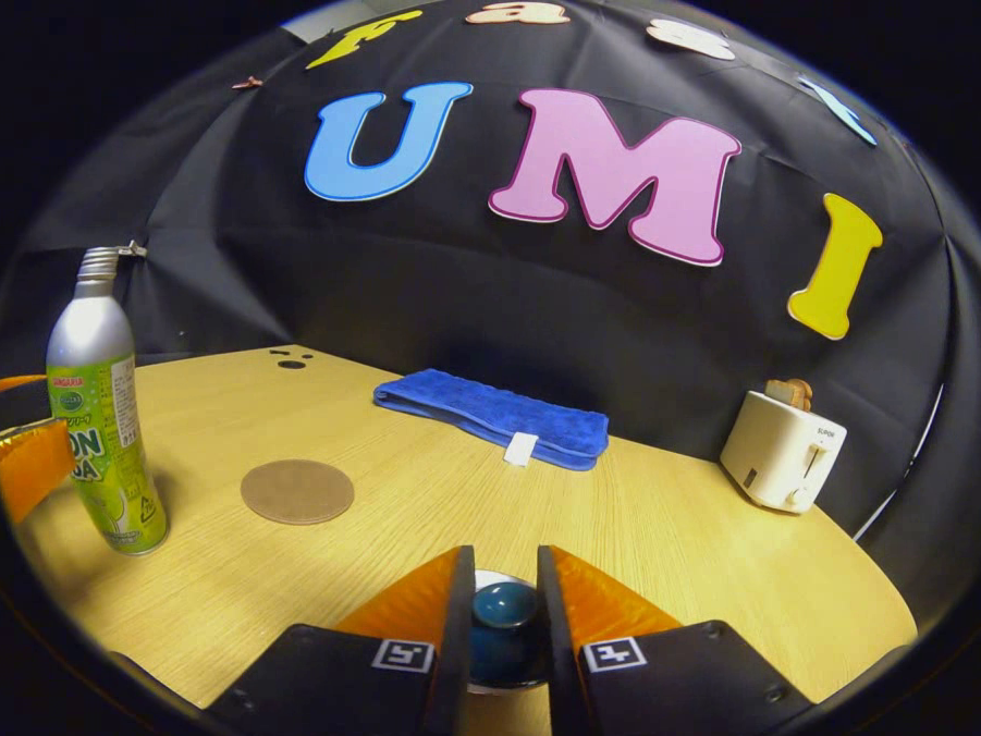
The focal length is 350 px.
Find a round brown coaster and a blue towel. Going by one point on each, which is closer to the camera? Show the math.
Round brown coaster: at (296, 492), depth ≈ 24.0 cm
Blue towel: at (495, 418), depth ≈ 52.4 cm
Comparison: 24.0 < 52.4
Closer: round brown coaster
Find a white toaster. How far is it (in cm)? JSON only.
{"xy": [782, 462], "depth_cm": 38.7}
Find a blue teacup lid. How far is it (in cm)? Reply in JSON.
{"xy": [504, 629], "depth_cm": 9.3}
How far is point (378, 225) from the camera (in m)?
0.566
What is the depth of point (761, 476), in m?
0.418
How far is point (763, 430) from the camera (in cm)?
46.1
